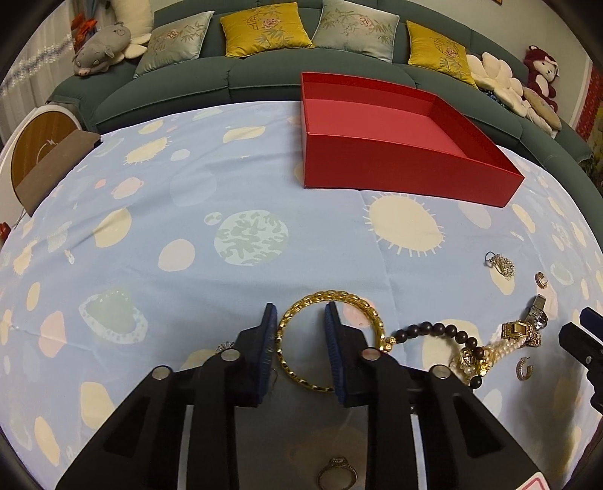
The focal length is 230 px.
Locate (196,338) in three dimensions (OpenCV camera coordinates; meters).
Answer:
(-0.059, 0.047, 0.115)

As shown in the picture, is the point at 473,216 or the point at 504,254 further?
the point at 473,216

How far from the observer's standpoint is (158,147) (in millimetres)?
234

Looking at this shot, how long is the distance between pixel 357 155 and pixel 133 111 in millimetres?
1009

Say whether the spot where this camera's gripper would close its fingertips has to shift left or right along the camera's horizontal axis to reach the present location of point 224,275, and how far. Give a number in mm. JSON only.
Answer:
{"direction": "left", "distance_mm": 48}

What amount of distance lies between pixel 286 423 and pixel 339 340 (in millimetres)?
54

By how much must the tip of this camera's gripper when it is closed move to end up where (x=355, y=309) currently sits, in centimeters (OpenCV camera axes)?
(3.0, -0.3, -0.2)

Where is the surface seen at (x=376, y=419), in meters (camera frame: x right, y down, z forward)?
(0.020, 0.045, 0.049)

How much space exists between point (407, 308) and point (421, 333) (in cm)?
1.8

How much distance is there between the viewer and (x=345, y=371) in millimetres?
73

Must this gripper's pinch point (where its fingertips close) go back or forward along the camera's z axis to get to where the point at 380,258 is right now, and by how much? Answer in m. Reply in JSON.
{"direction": "forward", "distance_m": 0.019}

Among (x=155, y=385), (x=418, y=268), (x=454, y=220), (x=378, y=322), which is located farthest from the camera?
(x=454, y=220)

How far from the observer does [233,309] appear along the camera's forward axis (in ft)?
0.416

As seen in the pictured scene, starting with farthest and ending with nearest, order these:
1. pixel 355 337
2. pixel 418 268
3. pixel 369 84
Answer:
pixel 369 84 → pixel 418 268 → pixel 355 337

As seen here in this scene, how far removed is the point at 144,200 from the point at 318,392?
210 millimetres

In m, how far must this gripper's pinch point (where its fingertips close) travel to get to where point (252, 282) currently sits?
0.035

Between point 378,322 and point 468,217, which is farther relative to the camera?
point 468,217

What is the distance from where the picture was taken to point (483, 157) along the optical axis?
0.217 m

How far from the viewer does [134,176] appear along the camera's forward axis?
20.0 cm

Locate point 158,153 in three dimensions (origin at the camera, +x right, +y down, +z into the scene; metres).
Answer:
(-0.174, -0.120, 0.225)

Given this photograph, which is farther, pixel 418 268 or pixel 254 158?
pixel 254 158

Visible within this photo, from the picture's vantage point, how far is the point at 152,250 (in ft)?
0.483

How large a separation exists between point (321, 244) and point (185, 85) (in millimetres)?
895

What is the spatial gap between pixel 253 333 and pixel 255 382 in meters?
0.026

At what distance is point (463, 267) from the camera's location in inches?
5.79

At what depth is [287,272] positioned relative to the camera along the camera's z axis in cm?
14.2

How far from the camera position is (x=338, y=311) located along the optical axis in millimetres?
128
